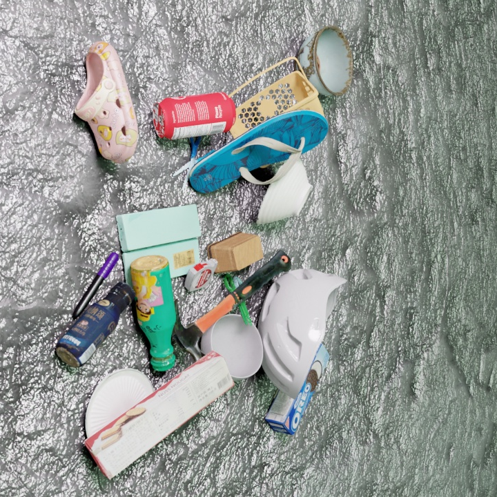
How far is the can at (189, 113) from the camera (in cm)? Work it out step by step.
Edges: (153, 120), (235, 111)
True size parallel to the image plane ≈ 15.3 cm
Size in pixels = √((235 - 153)² + (120 - 111)²) = 82 px
Focal length ≈ 630 px
Depth = focal length · true size / size in pixels = 630 · 15.3 / 82 = 117.5 cm
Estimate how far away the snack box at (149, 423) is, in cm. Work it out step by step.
Edges: (94, 461), (225, 363)
True size parallel to the image plane ≈ 28.4 cm
Size in pixels = √((225 - 94)² + (461 - 363)²) = 164 px
Depth = focal length · true size / size in pixels = 630 · 28.4 / 164 = 109.1 cm
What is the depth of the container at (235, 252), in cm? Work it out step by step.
Edges: (209, 257), (259, 236)
True size parallel to the image plane ≈ 11.0 cm
Size in pixels = √((259 - 209)² + (257 - 236)²) = 54 px
Depth = focal length · true size / size in pixels = 630 · 11.0 / 54 = 128.3 cm
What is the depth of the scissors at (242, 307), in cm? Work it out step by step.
Edges: (227, 273), (250, 325)
True size parallel to the image plane ≈ 11.7 cm
Size in pixels = √((250 - 227)² + (325 - 273)²) = 57 px
Depth = focal length · true size / size in pixels = 630 · 11.7 / 57 = 129.3 cm
